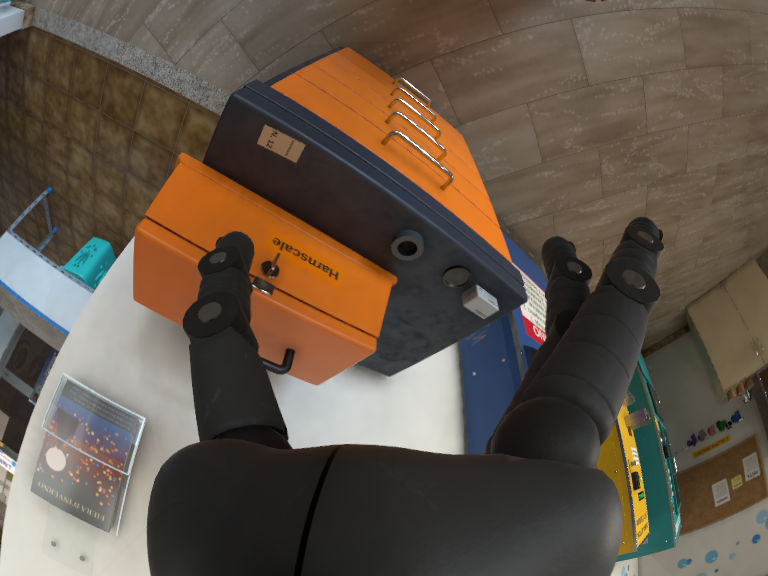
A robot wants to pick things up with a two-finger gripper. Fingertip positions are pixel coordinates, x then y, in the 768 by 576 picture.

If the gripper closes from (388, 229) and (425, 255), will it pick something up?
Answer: Yes

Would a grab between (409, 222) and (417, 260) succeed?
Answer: Yes

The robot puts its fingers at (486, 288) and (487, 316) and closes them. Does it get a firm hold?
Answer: No

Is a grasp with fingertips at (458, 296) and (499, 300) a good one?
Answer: Yes

